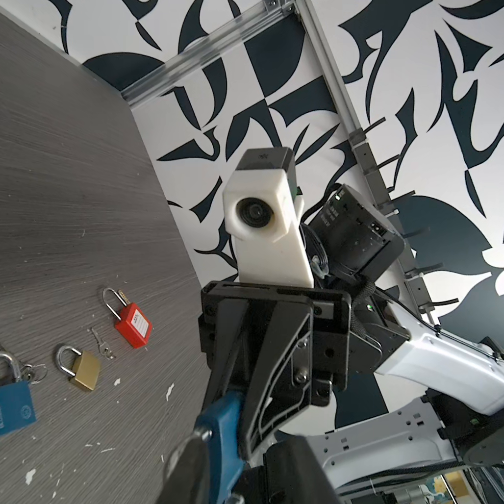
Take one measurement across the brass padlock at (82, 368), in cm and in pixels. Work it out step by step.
Real size ≈ 4.7 cm
Opposite edges: (55, 358), (98, 374)
Apparent size = sqrt((98 - 55)^2 + (374 - 358)^2) = 46 px
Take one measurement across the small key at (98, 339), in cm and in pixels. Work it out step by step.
Real size ≈ 4.2 cm
Opposite edges: (92, 328), (110, 359)
Apparent size = sqrt((110 - 92)^2 + (359 - 328)^2) = 36 px
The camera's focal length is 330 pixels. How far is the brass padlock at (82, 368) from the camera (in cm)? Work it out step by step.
Depth = focal length * real size / apparent size = 330 * 4.7 / 46 = 33.7 cm
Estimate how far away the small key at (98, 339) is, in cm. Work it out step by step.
Depth = focal length * real size / apparent size = 330 * 4.2 / 36 = 38.5 cm
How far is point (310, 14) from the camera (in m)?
0.708
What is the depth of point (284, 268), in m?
0.205
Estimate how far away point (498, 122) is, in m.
0.678
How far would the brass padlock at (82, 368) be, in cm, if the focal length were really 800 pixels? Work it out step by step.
Depth = focal length * real size / apparent size = 800 * 4.7 / 46 = 81.7 cm
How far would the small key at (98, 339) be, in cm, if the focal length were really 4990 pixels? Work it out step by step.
Depth = focal length * real size / apparent size = 4990 * 4.2 / 36 = 582.2 cm
